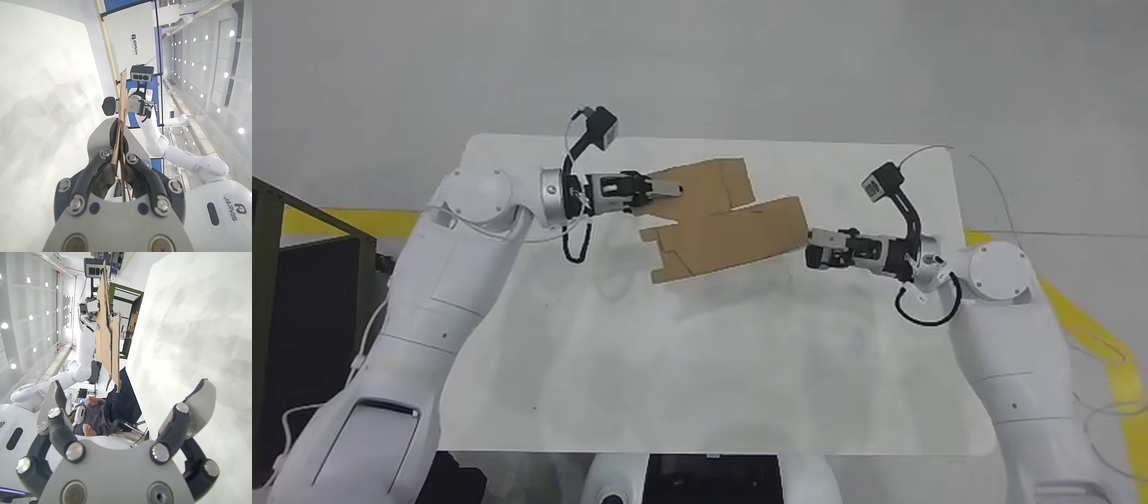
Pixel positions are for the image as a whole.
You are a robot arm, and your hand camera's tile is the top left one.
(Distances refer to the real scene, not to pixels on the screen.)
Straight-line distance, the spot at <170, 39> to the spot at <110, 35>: 517 cm.
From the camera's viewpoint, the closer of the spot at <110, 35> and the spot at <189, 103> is the spot at <110, 35>.
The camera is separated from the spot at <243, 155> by 368 cm.
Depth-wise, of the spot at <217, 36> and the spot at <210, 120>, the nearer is the spot at <217, 36>.
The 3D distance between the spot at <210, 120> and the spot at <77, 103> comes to 609 cm.
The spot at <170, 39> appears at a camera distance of 609 cm.
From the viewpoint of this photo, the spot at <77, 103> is 42 cm away.
